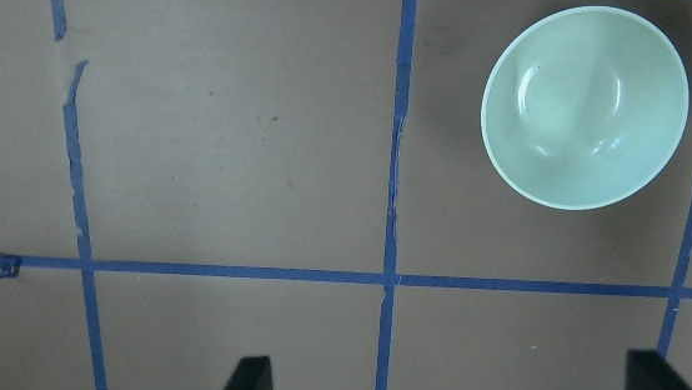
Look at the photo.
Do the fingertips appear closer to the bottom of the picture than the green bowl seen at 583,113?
Yes.
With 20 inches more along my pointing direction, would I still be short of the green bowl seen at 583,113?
No
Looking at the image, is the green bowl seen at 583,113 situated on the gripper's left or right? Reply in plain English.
Relative to the gripper, the green bowl seen at 583,113 is on the right.
